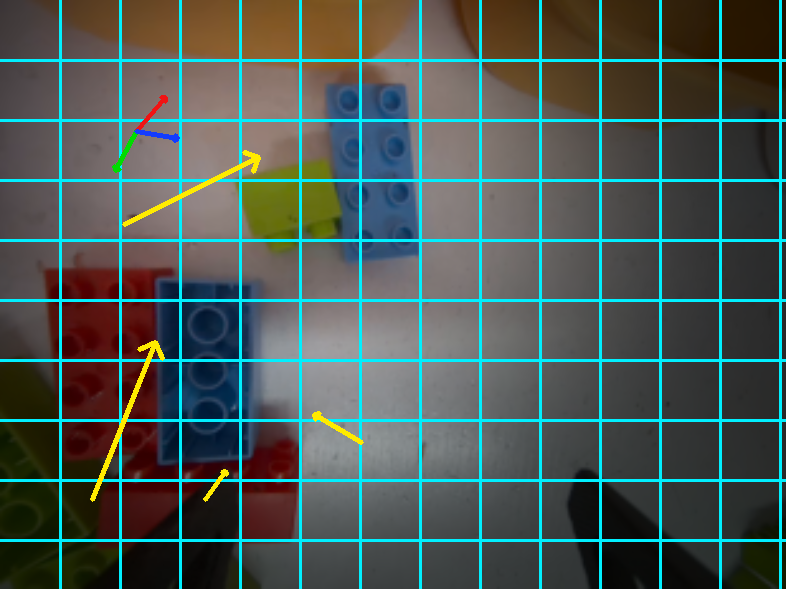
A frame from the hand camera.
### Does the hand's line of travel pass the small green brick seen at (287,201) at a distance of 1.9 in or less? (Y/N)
N

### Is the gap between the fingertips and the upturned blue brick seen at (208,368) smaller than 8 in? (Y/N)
Y

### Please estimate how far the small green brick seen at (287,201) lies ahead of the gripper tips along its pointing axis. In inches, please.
2.4 in

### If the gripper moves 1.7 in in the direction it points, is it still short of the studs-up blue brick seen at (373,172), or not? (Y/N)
Y

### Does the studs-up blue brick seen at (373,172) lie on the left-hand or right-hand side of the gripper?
left

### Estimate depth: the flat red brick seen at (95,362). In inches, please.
4.7 in

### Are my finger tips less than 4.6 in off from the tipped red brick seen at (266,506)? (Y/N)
Y

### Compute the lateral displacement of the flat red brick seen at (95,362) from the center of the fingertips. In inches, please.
left: 4.2 in

